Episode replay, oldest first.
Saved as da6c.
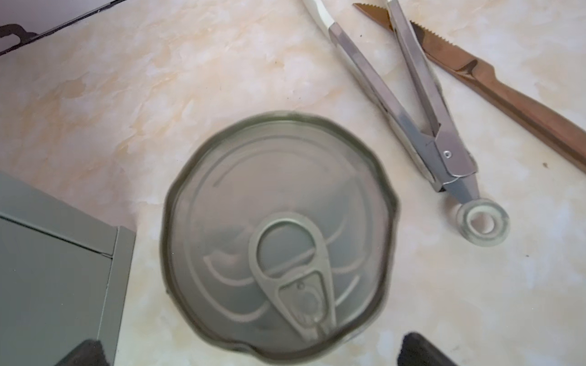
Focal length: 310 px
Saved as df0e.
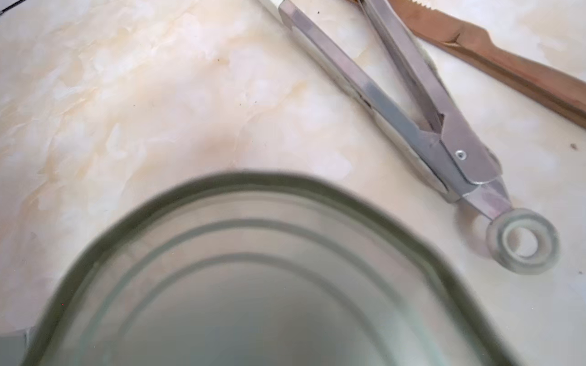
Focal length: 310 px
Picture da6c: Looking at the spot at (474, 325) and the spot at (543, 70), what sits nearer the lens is the spot at (474, 325).
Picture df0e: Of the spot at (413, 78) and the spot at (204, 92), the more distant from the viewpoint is the spot at (204, 92).
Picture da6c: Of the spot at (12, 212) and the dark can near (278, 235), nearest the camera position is the spot at (12, 212).
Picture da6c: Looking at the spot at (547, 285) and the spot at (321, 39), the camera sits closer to the spot at (547, 285).
